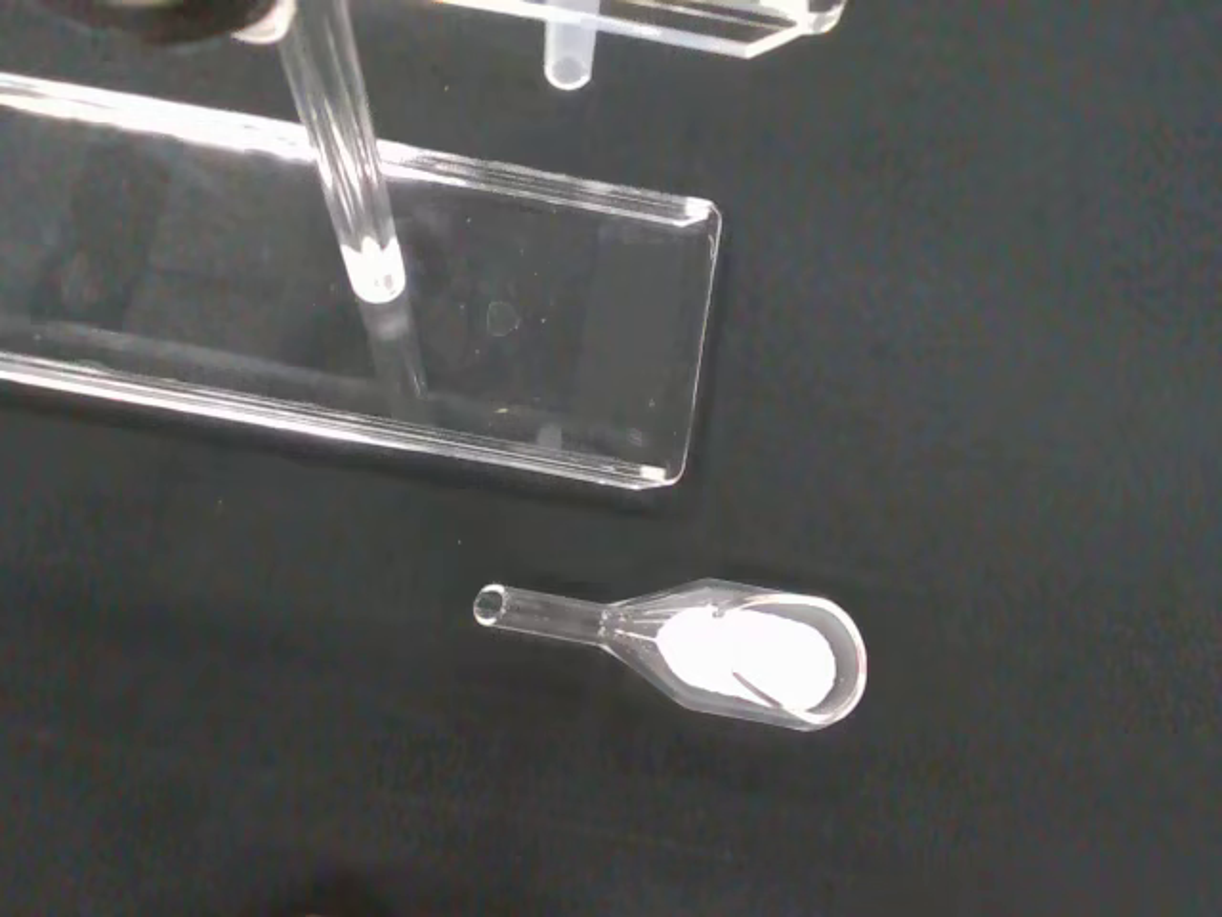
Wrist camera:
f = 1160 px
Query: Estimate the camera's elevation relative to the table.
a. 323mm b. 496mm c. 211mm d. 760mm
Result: a. 323mm
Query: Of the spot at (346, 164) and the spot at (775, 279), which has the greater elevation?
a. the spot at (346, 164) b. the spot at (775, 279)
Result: a. the spot at (346, 164)
